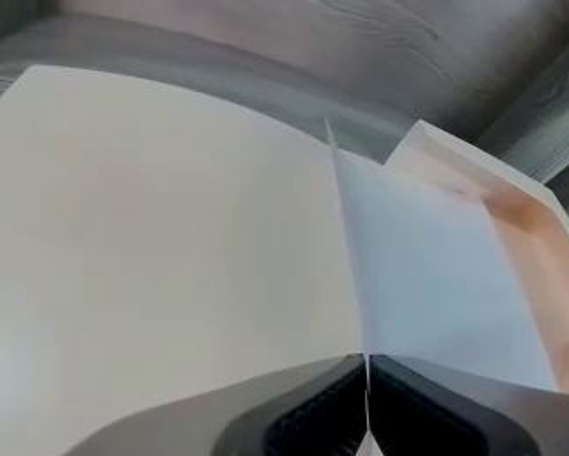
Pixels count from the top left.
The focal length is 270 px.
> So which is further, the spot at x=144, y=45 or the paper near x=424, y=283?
the spot at x=144, y=45
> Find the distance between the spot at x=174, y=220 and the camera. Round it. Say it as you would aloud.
fifteen centimetres
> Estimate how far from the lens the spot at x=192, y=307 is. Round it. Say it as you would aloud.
fourteen centimetres
